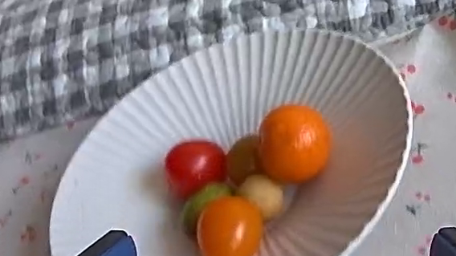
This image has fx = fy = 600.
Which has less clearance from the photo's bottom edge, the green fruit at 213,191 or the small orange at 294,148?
the green fruit
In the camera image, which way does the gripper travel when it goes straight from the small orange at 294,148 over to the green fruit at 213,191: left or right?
left
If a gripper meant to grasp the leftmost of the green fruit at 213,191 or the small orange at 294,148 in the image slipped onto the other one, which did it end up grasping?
the small orange
